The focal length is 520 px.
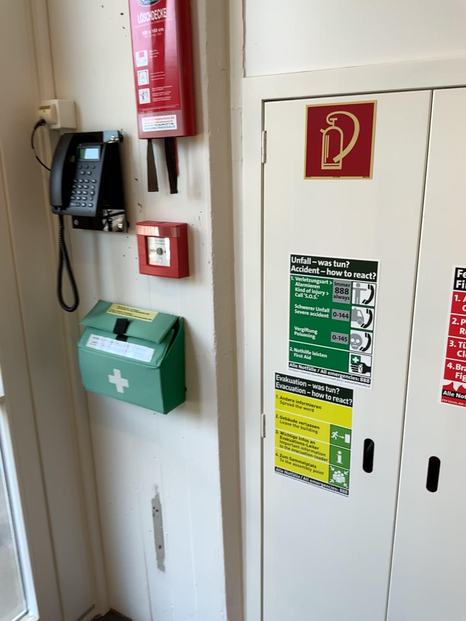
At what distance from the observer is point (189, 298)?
1333mm

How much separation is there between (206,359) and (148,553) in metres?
0.77

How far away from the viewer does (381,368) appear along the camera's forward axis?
3.71ft

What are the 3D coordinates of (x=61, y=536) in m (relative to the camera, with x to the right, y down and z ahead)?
(-0.55, 0.74, 1.66)

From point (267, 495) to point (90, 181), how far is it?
0.94 m

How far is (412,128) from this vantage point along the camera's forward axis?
979 millimetres

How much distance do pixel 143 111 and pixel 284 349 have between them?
65cm

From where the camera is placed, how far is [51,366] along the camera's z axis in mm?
1540

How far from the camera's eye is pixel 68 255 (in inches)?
58.9

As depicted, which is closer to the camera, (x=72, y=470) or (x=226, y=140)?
(x=226, y=140)

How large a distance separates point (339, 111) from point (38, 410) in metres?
1.15

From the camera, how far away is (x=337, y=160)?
1072 millimetres

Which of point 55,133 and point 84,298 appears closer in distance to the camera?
point 55,133

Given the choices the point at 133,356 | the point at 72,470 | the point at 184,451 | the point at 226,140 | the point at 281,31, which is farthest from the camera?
the point at 72,470

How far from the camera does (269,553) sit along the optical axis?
4.76ft

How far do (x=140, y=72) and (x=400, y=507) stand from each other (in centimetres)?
117

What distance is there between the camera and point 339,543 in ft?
4.30

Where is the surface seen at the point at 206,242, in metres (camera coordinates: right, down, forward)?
(-0.06, -0.15, 1.25)

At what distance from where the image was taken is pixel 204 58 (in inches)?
45.1

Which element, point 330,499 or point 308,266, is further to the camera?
point 330,499

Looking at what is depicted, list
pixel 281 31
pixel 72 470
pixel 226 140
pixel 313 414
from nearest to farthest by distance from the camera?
pixel 281 31
pixel 226 140
pixel 313 414
pixel 72 470

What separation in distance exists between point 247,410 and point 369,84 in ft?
2.69

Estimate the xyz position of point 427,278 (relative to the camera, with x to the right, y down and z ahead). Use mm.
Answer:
(388, -49, 1033)
